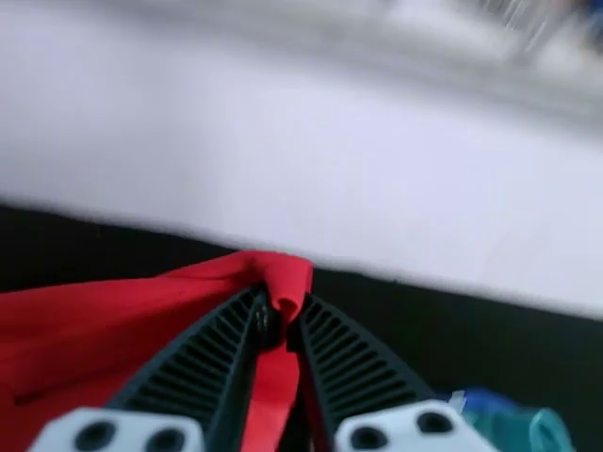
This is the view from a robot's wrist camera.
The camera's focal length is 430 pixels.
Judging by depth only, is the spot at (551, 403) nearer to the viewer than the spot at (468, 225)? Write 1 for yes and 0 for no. 1
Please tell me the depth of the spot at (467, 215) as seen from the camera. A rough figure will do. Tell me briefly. Roughly 46 centimeters from the viewpoint.
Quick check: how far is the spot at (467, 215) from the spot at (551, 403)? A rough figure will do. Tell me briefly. About 20 centimeters.
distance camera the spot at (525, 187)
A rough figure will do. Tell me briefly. Depth: 44 centimeters.
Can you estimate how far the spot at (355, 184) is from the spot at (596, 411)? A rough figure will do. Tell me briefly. About 32 centimeters apart.
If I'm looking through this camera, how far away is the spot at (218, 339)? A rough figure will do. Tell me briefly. The spot at (218, 339) sits about 11 centimeters away.
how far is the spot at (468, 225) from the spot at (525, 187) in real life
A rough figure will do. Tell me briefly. Estimated: 7 centimeters.
